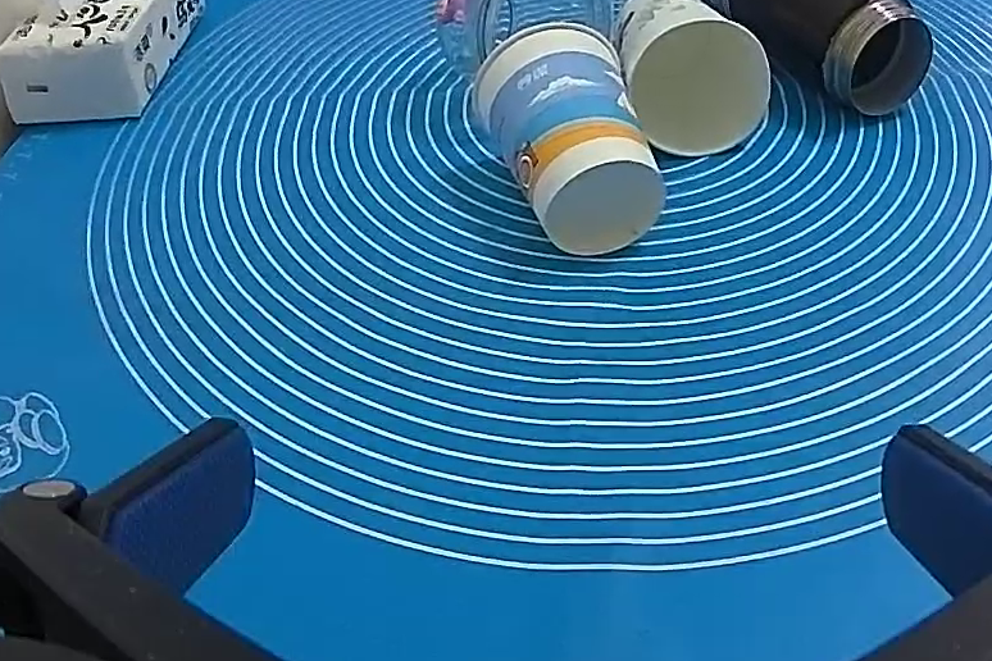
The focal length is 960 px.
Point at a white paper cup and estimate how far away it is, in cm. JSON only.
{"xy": [553, 109], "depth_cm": 38.5}
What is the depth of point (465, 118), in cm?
48.0
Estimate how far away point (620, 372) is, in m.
0.34
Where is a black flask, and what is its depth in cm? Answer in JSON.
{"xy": [837, 27], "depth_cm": 44.5}
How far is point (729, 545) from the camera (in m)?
0.28
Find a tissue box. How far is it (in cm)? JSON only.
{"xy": [96, 57], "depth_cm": 47.0}
